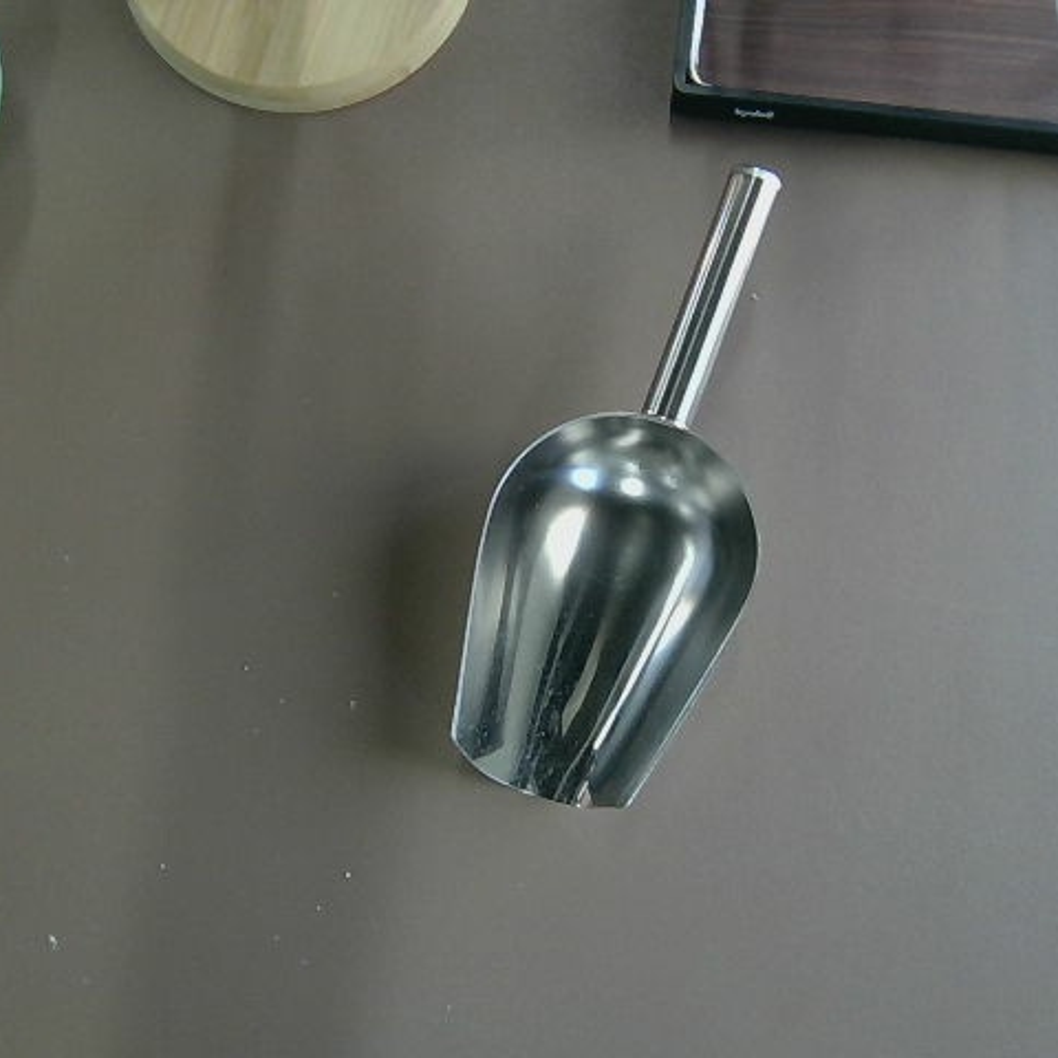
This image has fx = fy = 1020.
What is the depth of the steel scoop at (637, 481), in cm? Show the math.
Actual size ≈ 20.2 cm
Edges: (551, 799), (698, 259)
Size in the image = √((698 - 551)² + (799 - 259)²) = 560 px
Depth = focal length · actual size / size in the image = 1020 · 20.2 / 560 = 36.8 cm
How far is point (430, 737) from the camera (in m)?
0.389
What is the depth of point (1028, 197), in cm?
41.1
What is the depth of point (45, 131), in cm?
41.6
